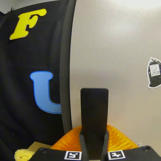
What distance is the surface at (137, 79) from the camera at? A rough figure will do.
around 13 centimeters
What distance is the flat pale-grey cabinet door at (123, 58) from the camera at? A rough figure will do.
around 13 centimeters
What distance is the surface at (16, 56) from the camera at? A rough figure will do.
around 56 centimeters
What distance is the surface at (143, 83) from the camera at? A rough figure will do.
around 13 centimeters
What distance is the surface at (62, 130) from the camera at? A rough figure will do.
around 57 centimeters
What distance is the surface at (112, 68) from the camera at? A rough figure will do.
around 14 centimeters
